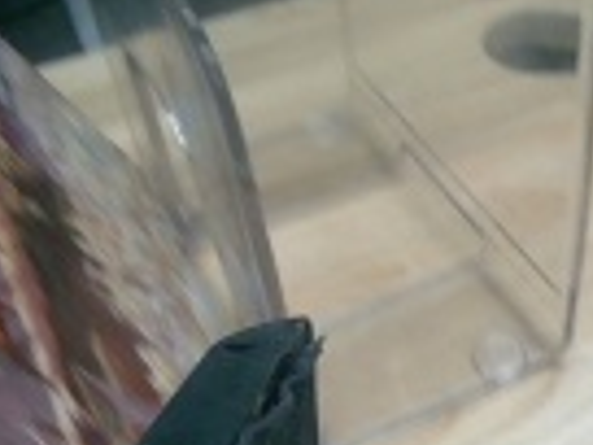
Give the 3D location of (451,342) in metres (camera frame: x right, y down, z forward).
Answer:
(0.045, 0.035, 0.270)

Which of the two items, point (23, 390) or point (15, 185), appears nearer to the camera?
point (23, 390)

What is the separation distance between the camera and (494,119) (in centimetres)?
25.1

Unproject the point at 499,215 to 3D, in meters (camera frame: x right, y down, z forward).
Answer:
(0.058, -0.002, 0.268)

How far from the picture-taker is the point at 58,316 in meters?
0.192

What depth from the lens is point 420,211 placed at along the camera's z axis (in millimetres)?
319

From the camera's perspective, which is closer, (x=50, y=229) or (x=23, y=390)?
(x=23, y=390)

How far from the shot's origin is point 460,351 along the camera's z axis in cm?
26.8

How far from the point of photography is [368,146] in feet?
1.137

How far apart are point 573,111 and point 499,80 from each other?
33mm

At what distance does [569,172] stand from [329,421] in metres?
0.093

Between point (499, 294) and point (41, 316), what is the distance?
0.142 meters

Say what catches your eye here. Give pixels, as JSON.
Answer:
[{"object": "acrylic holder", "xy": [473, 98]}]

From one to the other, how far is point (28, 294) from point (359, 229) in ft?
0.479

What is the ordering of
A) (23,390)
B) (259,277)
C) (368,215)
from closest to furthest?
(23,390), (259,277), (368,215)

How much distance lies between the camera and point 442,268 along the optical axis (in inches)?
11.68

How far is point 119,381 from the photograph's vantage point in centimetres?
19.1

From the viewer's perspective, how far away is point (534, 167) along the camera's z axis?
23.8 cm
